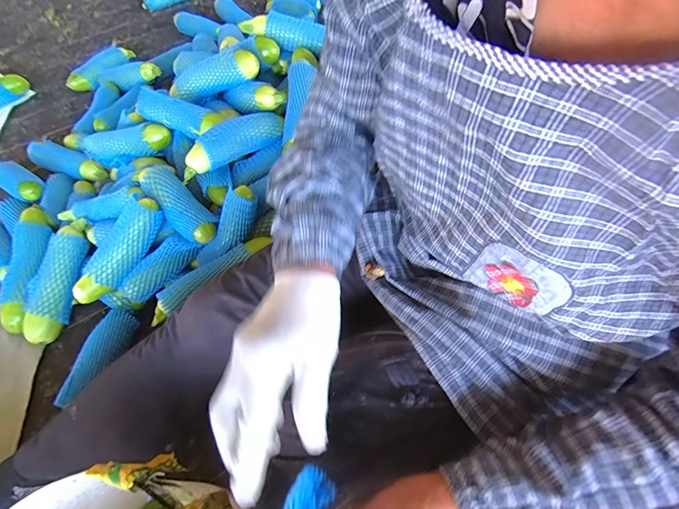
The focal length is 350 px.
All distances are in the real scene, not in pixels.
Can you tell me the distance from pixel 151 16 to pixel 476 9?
65.21 inches

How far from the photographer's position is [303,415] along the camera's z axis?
0.853 ft

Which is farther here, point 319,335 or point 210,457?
point 210,457

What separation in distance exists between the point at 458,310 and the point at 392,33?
260 mm

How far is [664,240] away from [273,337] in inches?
10.01

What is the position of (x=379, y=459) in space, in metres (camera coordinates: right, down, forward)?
(0.041, 0.210, 0.360)

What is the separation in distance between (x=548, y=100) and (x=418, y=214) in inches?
6.97

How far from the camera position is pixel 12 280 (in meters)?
0.709

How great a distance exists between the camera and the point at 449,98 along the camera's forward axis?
0.204 m

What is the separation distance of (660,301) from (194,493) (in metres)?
0.504

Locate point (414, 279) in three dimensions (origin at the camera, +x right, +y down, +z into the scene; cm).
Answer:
(9.2, 3.1, 43.2)

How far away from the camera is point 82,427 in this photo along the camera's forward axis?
1.567ft

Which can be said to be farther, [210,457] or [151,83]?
[151,83]

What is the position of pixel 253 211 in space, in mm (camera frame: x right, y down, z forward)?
(-162, -80, 663)

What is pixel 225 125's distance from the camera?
695mm

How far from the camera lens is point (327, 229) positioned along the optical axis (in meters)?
0.312

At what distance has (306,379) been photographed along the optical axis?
0.876ft

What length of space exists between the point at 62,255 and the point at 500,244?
31.83 inches

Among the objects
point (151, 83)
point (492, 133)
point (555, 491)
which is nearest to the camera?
point (492, 133)

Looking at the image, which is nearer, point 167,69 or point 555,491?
point 555,491

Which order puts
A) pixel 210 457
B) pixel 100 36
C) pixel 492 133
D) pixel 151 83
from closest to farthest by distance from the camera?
1. pixel 492 133
2. pixel 210 457
3. pixel 151 83
4. pixel 100 36

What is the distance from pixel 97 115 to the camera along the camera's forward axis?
3.206ft

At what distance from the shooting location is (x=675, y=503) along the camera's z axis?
255mm
